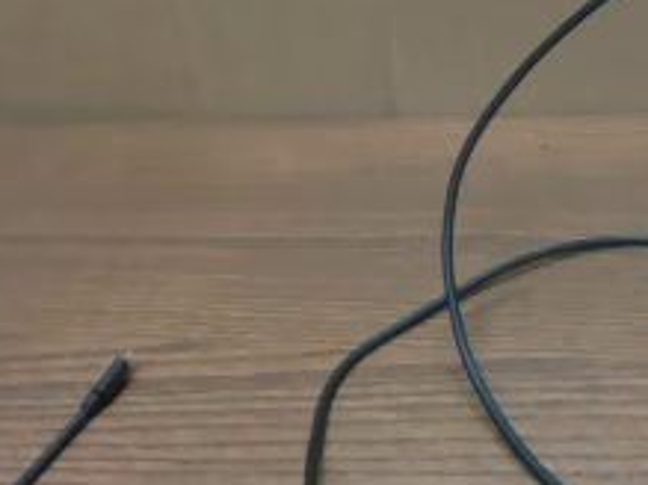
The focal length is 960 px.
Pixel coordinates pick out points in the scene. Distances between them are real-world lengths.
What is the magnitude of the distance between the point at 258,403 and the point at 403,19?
304mm

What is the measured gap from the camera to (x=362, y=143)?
0.631 meters

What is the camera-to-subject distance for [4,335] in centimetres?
50.2

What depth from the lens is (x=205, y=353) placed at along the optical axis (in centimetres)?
45.8

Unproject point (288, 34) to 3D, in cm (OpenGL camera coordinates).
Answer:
(-2.3, 14.2, -65.2)

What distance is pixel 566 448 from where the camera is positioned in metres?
0.363

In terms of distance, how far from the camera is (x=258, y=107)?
2.264ft

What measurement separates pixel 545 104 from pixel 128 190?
275 millimetres

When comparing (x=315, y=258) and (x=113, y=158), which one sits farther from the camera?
(x=113, y=158)

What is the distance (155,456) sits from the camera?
0.401 metres

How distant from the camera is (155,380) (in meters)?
0.446

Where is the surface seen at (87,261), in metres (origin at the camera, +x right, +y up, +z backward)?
(-0.128, -0.009, -0.552)

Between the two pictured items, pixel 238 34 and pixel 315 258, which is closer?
pixel 315 258

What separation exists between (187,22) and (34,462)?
0.356 m

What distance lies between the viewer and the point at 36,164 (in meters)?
0.691

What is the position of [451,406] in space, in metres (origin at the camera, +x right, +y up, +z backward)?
(0.052, -0.066, -0.394)

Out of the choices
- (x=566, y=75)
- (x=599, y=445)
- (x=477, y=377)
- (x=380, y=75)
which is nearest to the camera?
(x=599, y=445)

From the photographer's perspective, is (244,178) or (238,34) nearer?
(244,178)

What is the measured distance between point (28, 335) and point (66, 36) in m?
0.289

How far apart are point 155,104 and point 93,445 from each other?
35.3cm

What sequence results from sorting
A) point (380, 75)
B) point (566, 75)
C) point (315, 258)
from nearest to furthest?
point (315, 258)
point (566, 75)
point (380, 75)

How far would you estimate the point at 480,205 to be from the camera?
534mm

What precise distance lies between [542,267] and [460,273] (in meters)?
0.041
